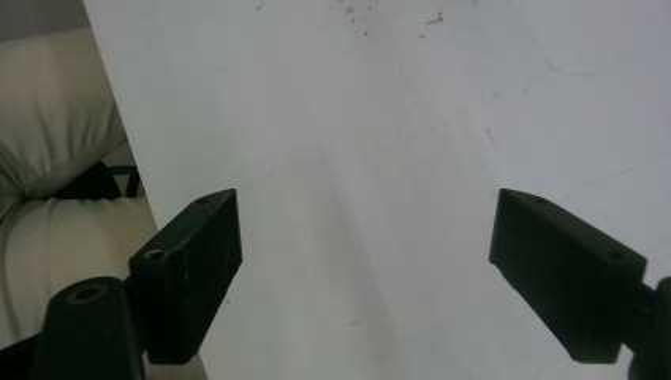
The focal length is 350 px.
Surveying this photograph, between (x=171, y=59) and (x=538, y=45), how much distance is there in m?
0.271

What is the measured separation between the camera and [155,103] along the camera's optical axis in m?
0.246

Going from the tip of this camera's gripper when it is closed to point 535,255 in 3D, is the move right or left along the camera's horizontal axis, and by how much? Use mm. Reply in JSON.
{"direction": "right", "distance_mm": 41}

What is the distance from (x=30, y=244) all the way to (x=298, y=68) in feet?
1.066

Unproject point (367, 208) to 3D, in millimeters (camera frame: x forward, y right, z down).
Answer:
(233, 22, 13)

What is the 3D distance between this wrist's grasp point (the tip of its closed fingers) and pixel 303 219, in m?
0.124

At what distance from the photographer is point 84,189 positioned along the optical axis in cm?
47.8

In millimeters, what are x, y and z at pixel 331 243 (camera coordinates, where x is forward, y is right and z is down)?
(230, -2, 36)

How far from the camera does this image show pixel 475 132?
0.792 feet

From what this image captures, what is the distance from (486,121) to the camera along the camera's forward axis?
243 millimetres

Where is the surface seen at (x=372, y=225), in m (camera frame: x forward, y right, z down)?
(0.231, 0.025, 0.024)

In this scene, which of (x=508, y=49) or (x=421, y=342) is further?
(x=508, y=49)

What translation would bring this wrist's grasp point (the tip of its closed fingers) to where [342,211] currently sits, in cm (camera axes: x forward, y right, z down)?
(12.1, -0.4, 0.8)

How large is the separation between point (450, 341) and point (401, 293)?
0.043 metres

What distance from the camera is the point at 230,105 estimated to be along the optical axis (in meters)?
0.245

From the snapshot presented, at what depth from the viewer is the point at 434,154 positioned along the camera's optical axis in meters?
0.239

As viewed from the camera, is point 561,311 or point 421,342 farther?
point 421,342

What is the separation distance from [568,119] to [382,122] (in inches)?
5.25

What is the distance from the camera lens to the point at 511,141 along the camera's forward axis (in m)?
0.240

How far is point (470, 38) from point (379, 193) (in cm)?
13.6

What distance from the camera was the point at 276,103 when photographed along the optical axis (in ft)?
0.805

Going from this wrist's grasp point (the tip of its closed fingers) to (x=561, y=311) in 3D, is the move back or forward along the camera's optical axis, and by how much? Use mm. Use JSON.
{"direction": "back", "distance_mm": 36}

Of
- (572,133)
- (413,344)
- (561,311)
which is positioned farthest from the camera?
(572,133)

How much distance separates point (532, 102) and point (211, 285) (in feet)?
0.826

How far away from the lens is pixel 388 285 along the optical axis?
8.86 inches

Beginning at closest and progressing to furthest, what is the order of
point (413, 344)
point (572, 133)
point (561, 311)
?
point (561, 311) → point (413, 344) → point (572, 133)
